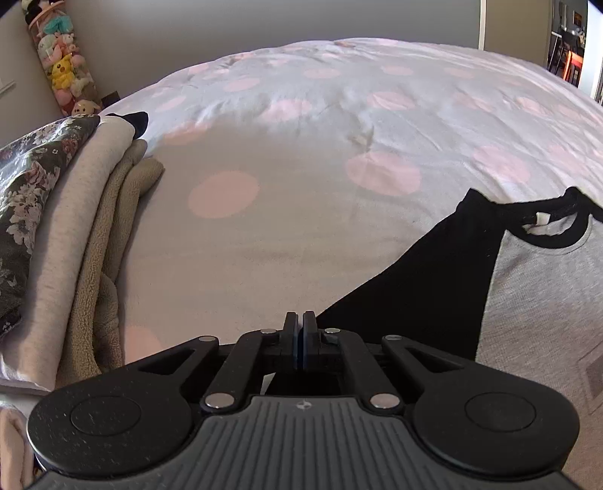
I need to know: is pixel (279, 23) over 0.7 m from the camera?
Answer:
Yes.
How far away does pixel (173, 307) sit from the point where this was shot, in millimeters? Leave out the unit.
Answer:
187
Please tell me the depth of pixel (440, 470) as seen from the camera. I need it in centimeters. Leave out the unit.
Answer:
3.7
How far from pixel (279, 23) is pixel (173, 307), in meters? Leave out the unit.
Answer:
1.576
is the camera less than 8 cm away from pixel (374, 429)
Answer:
Yes.
